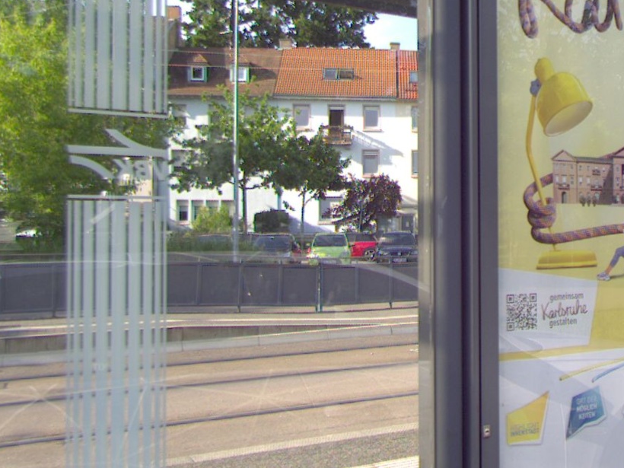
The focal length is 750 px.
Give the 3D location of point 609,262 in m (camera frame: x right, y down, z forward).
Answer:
(0.75, 0.07, 1.81)

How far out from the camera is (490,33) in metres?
1.79

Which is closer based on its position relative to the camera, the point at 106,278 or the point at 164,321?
the point at 164,321

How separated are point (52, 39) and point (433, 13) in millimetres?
717

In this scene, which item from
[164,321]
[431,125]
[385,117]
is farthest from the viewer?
[164,321]

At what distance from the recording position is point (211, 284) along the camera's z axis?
13537mm

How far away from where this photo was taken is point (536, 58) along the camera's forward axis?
1.83 m

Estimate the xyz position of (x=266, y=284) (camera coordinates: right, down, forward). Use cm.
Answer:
(-72, 86, 1389)

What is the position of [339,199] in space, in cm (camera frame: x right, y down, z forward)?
(6, -7, 163)

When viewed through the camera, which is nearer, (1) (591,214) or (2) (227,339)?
(1) (591,214)

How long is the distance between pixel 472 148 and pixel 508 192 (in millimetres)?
138

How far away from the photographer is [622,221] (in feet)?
6.21

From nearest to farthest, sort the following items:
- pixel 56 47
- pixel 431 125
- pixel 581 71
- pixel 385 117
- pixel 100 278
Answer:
pixel 56 47 < pixel 431 125 < pixel 385 117 < pixel 581 71 < pixel 100 278

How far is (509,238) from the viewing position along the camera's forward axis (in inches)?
69.8

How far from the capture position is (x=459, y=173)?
155 centimetres

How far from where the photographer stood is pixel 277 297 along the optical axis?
13.9 m

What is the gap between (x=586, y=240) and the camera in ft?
5.92

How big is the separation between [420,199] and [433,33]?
1.13ft

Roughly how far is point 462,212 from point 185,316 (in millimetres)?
9524

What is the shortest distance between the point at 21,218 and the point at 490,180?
0.90 m

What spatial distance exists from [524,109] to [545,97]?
12 centimetres

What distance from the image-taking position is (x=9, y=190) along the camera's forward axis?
55.4 inches
